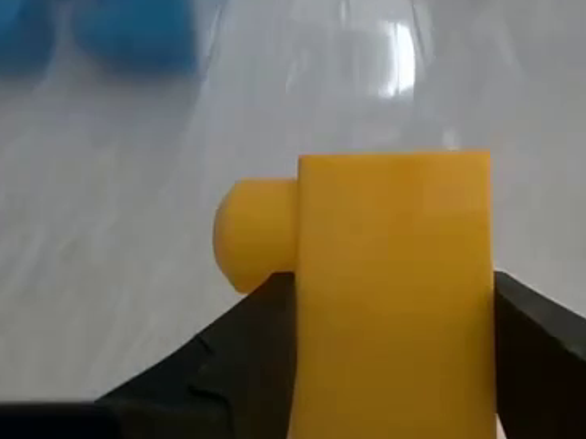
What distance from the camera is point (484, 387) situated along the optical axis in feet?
0.30

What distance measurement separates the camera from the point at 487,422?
3.56 inches

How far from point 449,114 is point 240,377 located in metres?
0.22

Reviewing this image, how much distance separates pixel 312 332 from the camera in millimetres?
98

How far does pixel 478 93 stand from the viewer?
262 mm

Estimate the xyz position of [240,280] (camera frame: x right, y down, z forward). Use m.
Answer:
(-0.011, 0.013, 0.114)

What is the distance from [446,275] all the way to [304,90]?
0.19 meters

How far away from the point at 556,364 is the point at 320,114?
0.20 meters

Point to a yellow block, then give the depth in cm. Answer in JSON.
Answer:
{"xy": [395, 312], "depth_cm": 9.6}

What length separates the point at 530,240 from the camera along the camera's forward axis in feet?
0.70

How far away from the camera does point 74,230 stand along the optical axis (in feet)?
0.75

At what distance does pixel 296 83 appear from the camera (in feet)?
0.89

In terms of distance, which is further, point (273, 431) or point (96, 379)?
point (96, 379)

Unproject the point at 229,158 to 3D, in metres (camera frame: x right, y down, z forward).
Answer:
(-0.029, -0.028, 0.245)

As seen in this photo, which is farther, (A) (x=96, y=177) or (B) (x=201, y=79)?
(B) (x=201, y=79)

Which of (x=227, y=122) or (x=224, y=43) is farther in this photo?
(x=224, y=43)

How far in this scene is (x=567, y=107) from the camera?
253 mm

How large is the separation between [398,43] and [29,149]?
0.644ft
